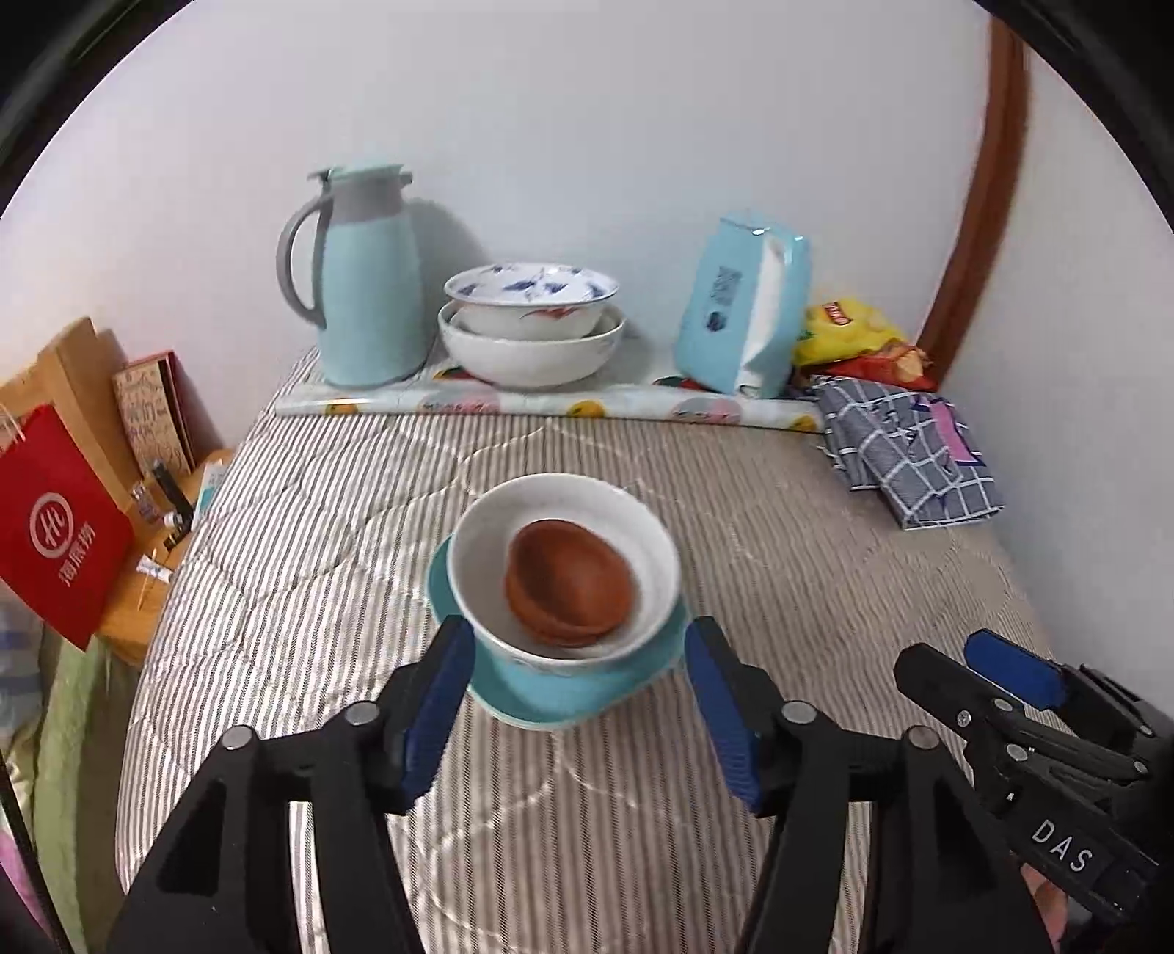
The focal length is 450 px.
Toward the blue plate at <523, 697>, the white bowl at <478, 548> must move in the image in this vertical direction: down.
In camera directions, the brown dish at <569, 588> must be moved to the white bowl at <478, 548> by 4.9 cm to the left, 2.3 cm up and 1.3 cm back.
